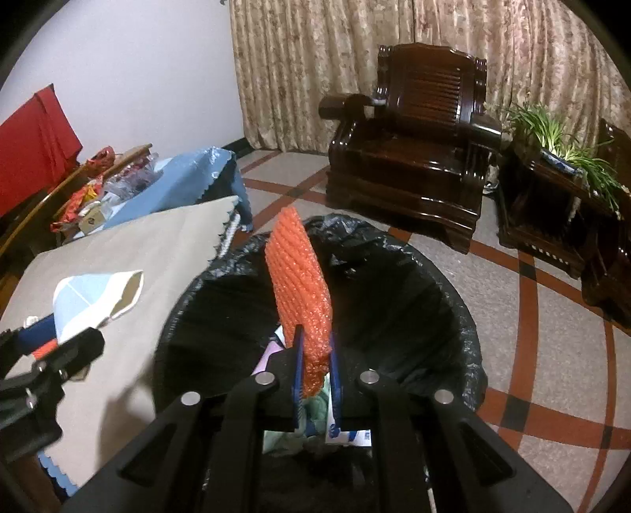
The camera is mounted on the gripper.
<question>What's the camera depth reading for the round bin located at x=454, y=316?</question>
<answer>Its depth is about 207 mm.</answer>
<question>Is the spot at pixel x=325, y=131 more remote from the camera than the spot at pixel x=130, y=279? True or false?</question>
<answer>true</answer>
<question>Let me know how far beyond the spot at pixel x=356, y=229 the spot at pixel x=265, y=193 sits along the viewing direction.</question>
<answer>1264 mm, approximately.</answer>
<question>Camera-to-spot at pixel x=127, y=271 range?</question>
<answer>Approximately 363 mm.</answer>
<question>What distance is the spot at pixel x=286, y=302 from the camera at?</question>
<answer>Its depth is about 137 mm.</answer>
